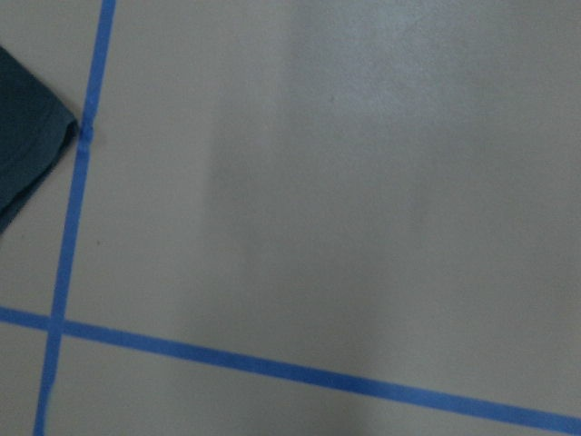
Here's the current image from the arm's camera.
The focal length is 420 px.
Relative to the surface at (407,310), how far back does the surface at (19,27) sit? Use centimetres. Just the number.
4.0
